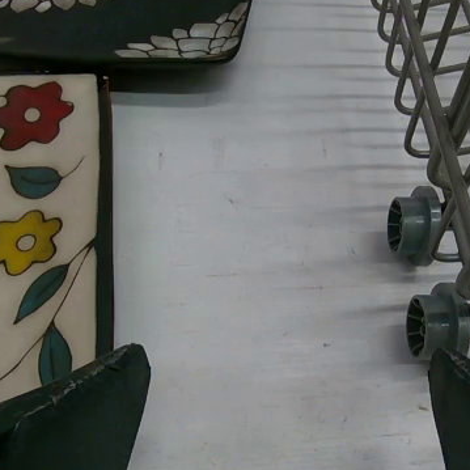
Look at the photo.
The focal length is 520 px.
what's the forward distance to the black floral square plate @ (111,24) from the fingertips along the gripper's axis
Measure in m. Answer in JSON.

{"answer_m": 0.244}

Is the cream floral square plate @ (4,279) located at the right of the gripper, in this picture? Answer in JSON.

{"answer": false}

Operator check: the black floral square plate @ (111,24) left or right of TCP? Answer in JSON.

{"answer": "left"}

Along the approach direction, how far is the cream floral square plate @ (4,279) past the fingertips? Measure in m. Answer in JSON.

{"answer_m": 0.059}

